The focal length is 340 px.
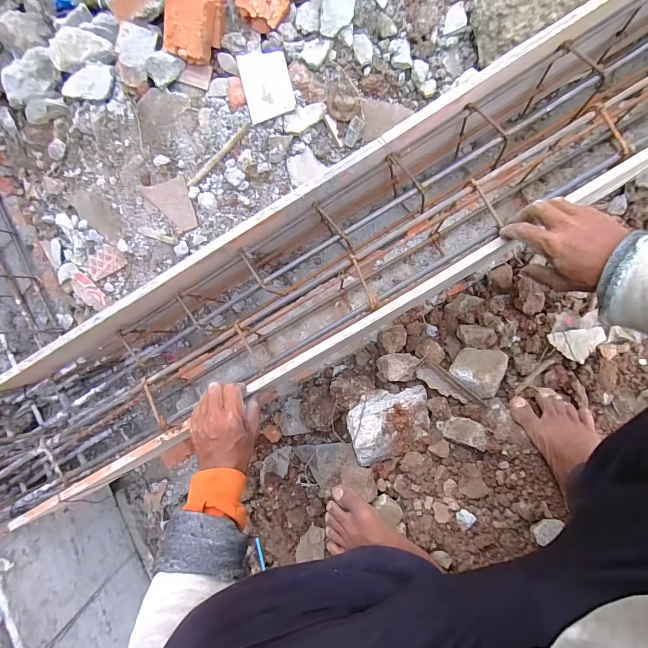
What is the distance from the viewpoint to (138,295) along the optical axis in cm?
57.6

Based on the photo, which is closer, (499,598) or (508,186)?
(499,598)

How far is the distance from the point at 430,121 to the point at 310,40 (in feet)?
1.10

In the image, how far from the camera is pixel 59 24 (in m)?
0.77

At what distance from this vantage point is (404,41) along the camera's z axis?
66.9cm

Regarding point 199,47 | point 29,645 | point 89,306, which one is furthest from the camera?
point 89,306

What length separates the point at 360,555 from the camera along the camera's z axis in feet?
1.40

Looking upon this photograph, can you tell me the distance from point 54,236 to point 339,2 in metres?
0.87

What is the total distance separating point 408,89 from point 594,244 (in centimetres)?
54.8

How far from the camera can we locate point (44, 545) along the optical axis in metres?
0.57

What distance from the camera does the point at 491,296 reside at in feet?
2.13

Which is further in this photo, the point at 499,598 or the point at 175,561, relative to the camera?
the point at 175,561

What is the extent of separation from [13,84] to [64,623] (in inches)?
43.80

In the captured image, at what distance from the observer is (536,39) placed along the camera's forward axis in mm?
492

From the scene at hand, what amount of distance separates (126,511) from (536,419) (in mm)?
821

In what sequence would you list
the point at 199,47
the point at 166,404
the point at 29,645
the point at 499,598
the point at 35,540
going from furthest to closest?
the point at 166,404
the point at 199,47
the point at 35,540
the point at 29,645
the point at 499,598

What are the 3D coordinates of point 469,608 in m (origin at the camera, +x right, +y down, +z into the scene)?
(0.132, 0.257, 0.310)

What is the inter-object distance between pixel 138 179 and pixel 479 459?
89.1 centimetres

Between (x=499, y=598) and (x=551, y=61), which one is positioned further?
(x=551, y=61)

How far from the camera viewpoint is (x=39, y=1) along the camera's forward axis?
787 millimetres

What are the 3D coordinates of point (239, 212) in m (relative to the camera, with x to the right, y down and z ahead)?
(-0.194, -0.256, 0.785)

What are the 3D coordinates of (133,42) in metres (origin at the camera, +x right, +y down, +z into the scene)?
(-0.387, -0.573, 0.696)

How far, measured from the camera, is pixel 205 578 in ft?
1.14
